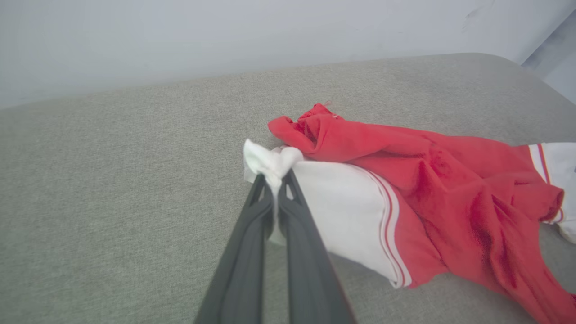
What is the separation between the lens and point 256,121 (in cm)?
26.7

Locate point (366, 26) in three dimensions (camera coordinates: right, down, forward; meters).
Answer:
(0.190, -0.306, 0.517)

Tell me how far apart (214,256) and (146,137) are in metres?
0.157

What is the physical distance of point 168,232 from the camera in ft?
0.597

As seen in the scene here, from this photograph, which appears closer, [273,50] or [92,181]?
[92,181]

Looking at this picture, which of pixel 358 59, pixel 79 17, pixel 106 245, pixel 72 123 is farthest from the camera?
pixel 358 59

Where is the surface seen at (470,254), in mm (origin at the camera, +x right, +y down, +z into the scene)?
(138, 75, 157)

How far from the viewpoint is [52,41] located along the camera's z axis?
14.08 inches

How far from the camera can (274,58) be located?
0.513 m

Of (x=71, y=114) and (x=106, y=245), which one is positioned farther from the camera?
(x=71, y=114)

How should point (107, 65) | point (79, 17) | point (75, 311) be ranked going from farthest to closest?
1. point (107, 65)
2. point (79, 17)
3. point (75, 311)

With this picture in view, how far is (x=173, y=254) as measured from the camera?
173 mm

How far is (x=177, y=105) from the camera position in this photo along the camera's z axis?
283mm

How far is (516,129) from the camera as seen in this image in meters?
0.297

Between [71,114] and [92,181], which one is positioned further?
[71,114]

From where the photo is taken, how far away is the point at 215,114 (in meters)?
0.271

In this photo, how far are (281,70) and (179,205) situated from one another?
255mm

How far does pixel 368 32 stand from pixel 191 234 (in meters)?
0.581

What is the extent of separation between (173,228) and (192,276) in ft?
0.142

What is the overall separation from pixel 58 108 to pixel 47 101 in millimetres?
34

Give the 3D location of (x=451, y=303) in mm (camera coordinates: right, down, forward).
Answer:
(133, 121, 169)

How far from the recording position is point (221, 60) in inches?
18.94

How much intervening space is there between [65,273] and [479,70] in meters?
0.645
